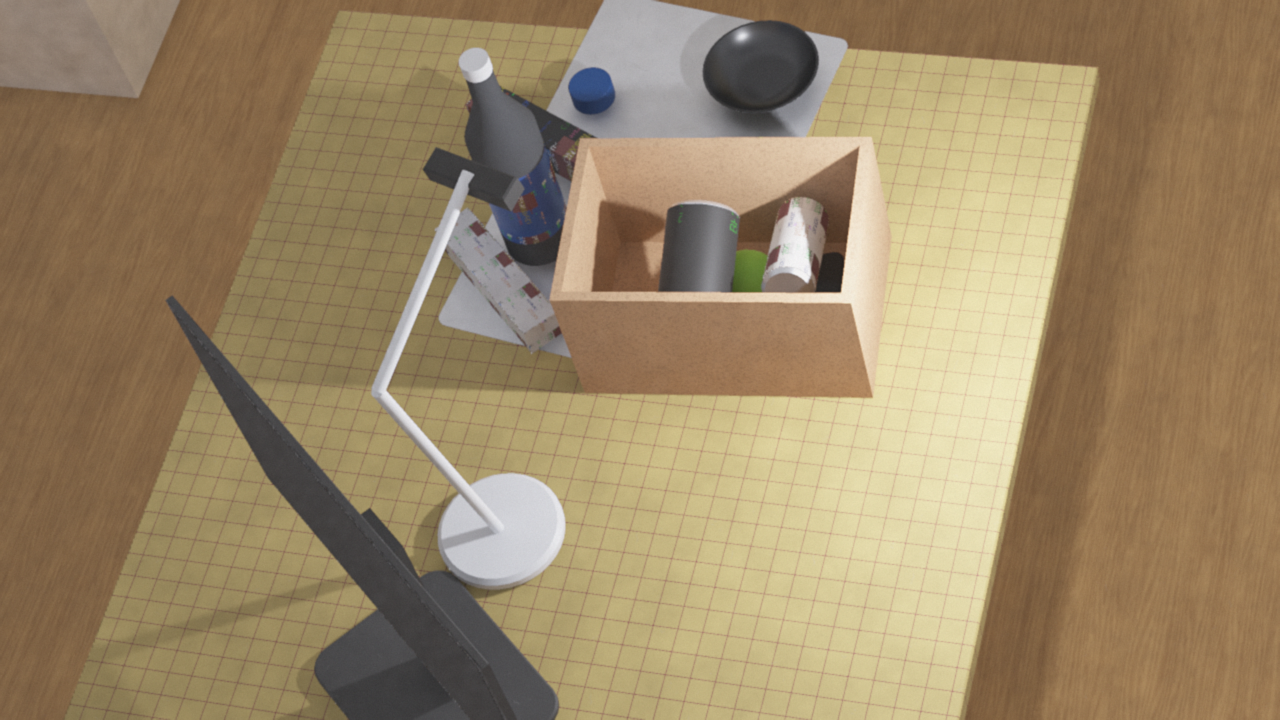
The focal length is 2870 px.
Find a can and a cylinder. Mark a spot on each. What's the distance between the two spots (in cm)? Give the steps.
Can: pixel (699, 248), depth: about 285.7 cm
Cylinder: pixel (591, 90), depth: about 315.3 cm
Difference in the image plane: about 21.6 cm
Depth difference = 315.3 - 285.7 = 29.6 cm
Distance = sqrt(difference in the image plane^2 + depth difference^2) = sqrt(21.6^2 + 29.6^2) = 36.6 cm
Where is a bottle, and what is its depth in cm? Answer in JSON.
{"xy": [516, 154], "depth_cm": 291.2}
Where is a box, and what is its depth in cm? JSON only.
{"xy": [501, 282], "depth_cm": 301.3}
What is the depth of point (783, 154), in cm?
288.5
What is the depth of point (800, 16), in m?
4.367
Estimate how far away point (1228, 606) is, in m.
3.683
